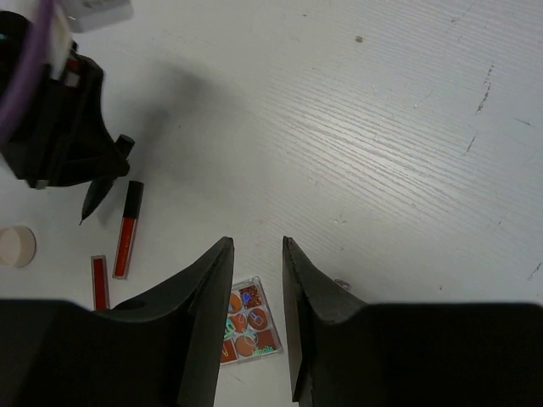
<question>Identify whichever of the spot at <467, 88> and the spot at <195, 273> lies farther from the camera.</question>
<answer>spot at <467, 88></answer>
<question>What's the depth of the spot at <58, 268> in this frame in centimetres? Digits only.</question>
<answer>38.4</answer>
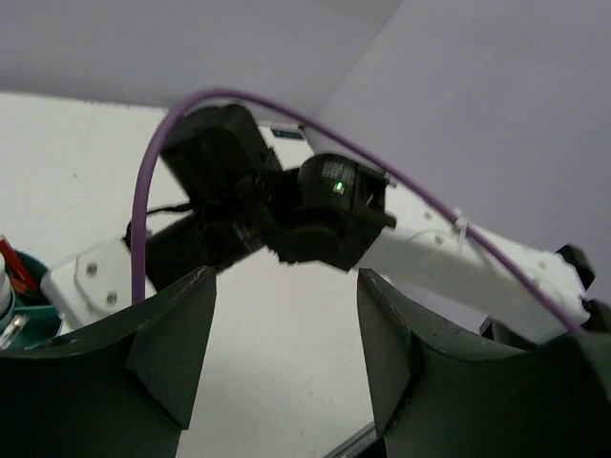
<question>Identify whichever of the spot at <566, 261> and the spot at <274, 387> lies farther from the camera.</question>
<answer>spot at <274, 387></answer>
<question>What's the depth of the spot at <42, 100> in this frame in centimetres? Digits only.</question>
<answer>62.8</answer>
